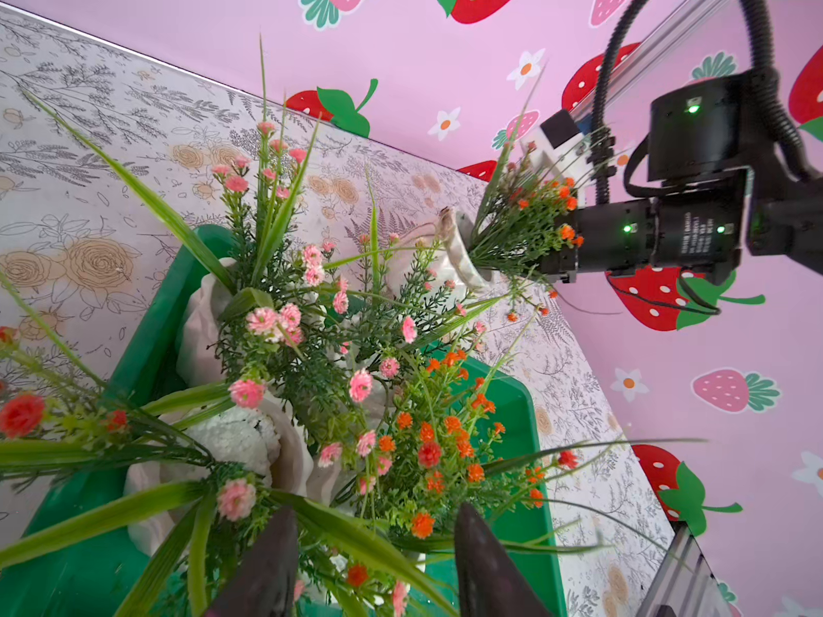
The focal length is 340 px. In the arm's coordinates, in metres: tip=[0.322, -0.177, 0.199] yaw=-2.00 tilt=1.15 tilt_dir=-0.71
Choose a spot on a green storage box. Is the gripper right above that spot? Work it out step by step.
Green storage box: pixel (79, 581)
Where the gripper would land: (314, 530)
Gap right in the picture: about -0.073 m
Gap up in the picture: about -0.017 m
Picture right, in the arm's axes = (cos(yaw), sin(yaw)) = (cos(-2.00), sin(-2.00)) = (-0.416, -0.909)
Picture up, in the arm's axes = (-sin(yaw), cos(yaw)) = (0.909, -0.416)
Move = gap right * picture right + gap up * picture up = -0.073 * (-0.416, -0.909) + (-0.017) * (0.909, -0.416) = (0.015, 0.073) m
New position = tip + move = (0.322, -0.177) + (0.015, 0.073) = (0.337, -0.104) m
Length of the move = sqrt(0.015^2 + 0.073^2) = 0.075 m
Lined up (within 0.02 m)? 0.075 >= 0.02, so no
